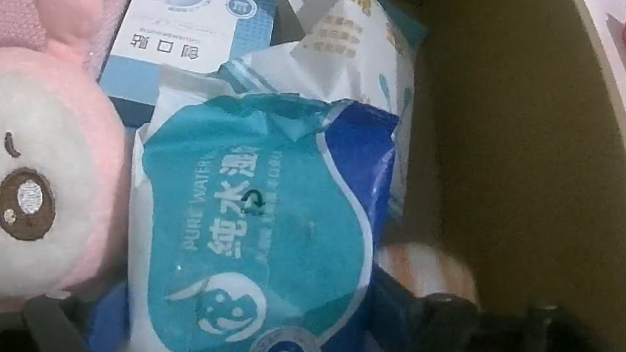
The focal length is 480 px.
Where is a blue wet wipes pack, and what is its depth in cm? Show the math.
Location: (260, 196)
Edge pixels: (130, 230), (372, 265)
Size in the image = √((372 − 130)² + (265 − 230)²) = 245 px
Real size ≈ 6.6 cm
Depth = focal length × real size ÷ size in the image = 480 × 6.6 ÷ 245 = 12.9 cm
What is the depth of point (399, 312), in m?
0.104
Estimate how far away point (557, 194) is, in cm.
15.6
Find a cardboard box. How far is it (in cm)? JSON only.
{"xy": [542, 204], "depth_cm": 16.2}
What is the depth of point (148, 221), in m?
0.130
